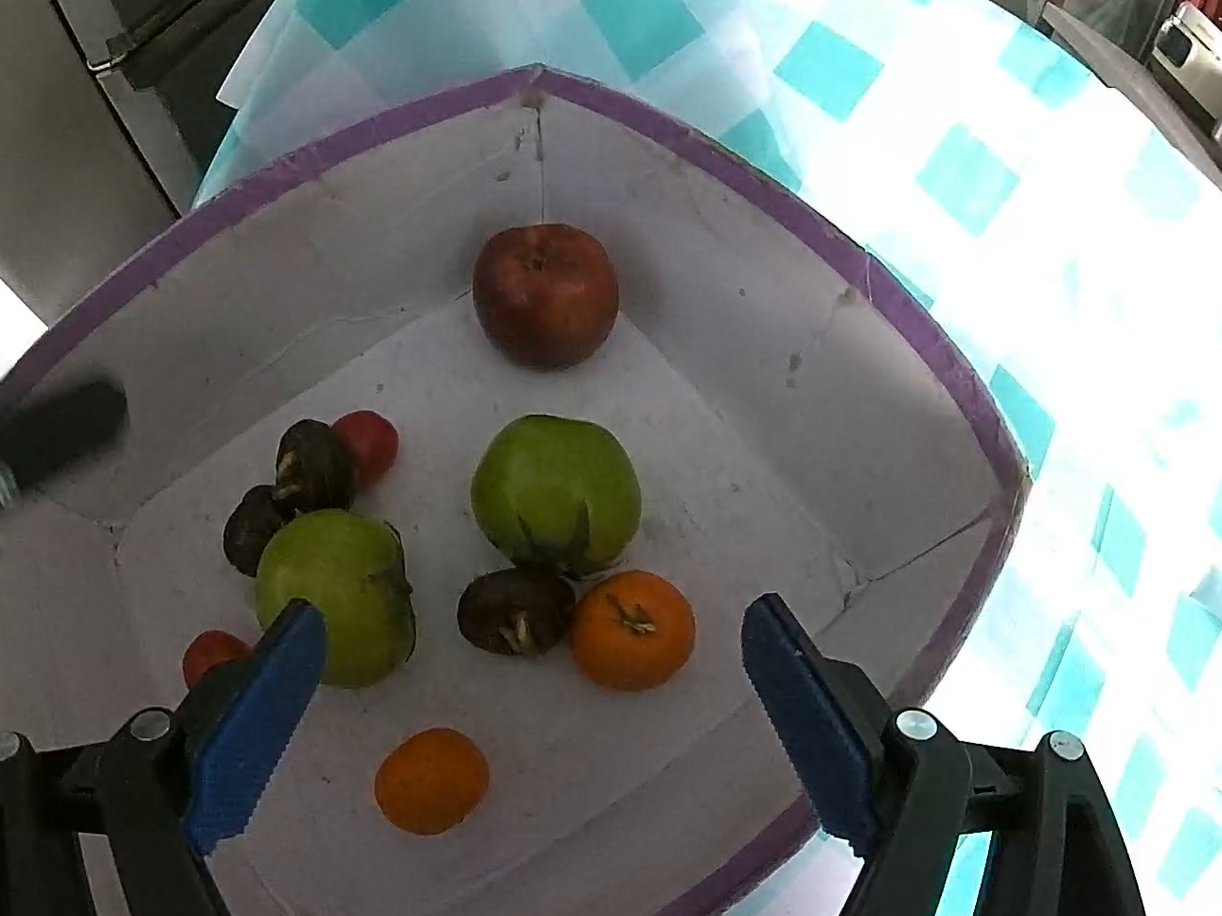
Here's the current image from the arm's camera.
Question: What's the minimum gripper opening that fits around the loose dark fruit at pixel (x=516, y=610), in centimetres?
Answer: Best guess: 4.0 cm.

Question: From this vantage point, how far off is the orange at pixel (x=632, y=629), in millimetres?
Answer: I'd estimate 184 mm.

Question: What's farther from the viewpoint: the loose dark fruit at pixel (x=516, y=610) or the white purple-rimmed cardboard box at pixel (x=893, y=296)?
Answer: The farther one is the loose dark fruit.

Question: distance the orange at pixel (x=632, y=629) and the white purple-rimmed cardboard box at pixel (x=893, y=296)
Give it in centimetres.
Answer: 13.5 cm

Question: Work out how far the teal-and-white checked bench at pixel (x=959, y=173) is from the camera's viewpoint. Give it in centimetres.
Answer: I'd say 25.3 cm.

